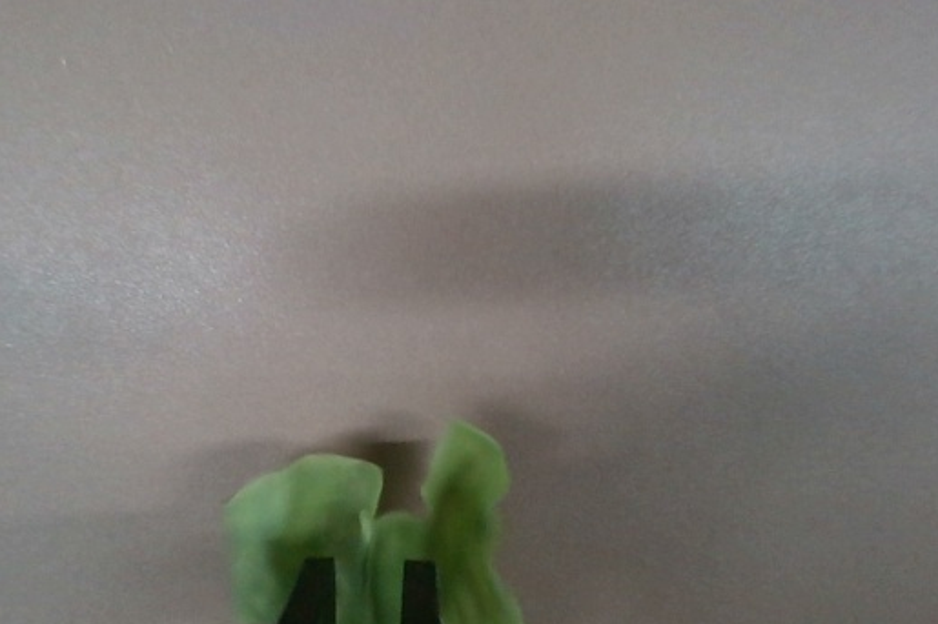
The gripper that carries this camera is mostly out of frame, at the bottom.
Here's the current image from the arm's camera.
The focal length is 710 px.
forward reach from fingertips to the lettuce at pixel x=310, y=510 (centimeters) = 0.8
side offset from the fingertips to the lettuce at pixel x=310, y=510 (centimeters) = 1.4 to the left
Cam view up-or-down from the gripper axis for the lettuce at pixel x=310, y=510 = up
